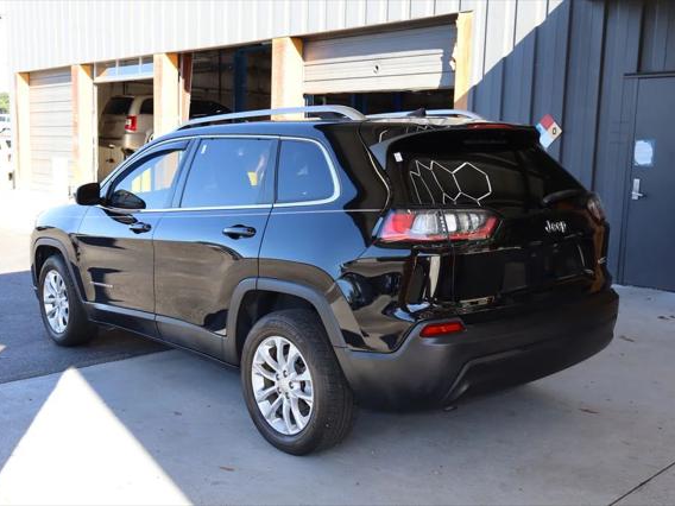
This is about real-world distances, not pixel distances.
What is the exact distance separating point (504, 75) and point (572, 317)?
19.4 ft

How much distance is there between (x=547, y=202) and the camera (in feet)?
12.4

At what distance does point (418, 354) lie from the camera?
324 cm

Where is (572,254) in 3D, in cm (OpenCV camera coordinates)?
(122, 1, 382)

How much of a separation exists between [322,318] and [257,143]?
124 centimetres

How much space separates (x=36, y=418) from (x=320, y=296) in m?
2.05

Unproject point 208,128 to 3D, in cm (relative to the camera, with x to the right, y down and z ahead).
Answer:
(-83, -80, 468)

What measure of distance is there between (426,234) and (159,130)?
1261 centimetres

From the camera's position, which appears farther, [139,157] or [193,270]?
[139,157]

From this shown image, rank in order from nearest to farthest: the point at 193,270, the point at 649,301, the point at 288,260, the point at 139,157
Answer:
the point at 288,260, the point at 193,270, the point at 139,157, the point at 649,301

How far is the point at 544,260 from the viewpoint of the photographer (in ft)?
12.0

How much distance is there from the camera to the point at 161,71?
49.6 feet

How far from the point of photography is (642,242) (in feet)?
26.2

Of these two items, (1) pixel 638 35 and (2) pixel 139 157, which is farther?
(1) pixel 638 35

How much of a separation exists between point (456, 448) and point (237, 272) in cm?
155

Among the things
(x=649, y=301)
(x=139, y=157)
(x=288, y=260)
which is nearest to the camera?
(x=288, y=260)

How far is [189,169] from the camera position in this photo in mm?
4691

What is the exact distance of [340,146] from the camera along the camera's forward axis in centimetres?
368

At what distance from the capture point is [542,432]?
13.8ft

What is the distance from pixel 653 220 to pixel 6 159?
26.5 meters

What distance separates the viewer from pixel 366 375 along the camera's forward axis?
135 inches

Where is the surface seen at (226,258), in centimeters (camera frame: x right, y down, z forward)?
(-63, 3, 414)

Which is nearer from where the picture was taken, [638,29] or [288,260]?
[288,260]
